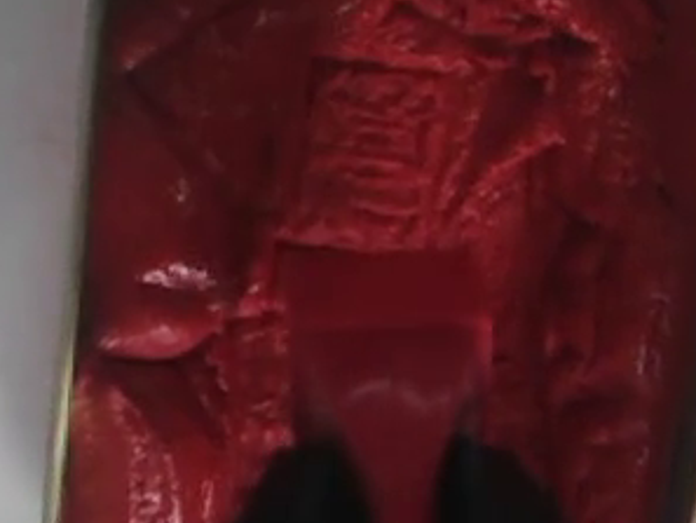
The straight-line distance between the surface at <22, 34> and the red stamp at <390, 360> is 0.065 meters.
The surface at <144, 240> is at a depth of 0.134 meters.
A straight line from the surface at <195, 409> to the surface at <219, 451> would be 0.008 meters long.
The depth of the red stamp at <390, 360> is 0.112 meters.
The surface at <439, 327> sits 0.114 meters from the camera.
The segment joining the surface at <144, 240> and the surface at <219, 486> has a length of 0.038 meters.
